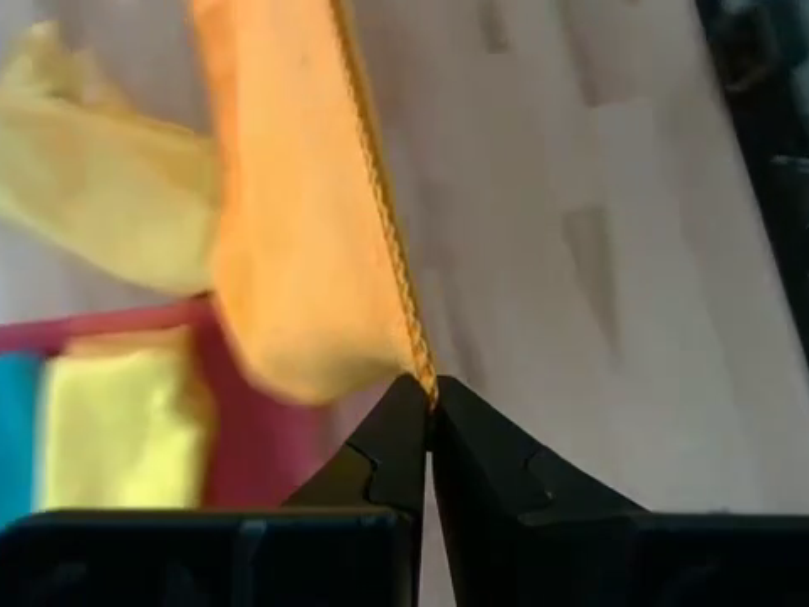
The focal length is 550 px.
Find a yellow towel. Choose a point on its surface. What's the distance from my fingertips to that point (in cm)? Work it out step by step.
Where the fingertips would meet: pixel (436, 403), depth ≈ 11.0 cm
Yellow towel: pixel (91, 174), depth ≈ 36.2 cm
Ahead = object depth - fingertip depth = 36.2 - 11.0 = 25.2 cm
Right of the fingertips ≈ -20.6 cm
Down from the fingertips ≈ -10.8 cm
Straight-line distance = sqrt(ahead^2 + right^2 + down^2) = sqrt(25.2^2 + (-20.6)^2 + (-10.8)^2) = 34.3 cm
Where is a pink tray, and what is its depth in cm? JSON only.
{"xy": [272, 432], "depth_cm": 38.0}
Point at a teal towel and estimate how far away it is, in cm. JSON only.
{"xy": [2, 378], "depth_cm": 35.7}
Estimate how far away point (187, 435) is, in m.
0.34
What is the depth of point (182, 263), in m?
0.38
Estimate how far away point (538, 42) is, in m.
0.40
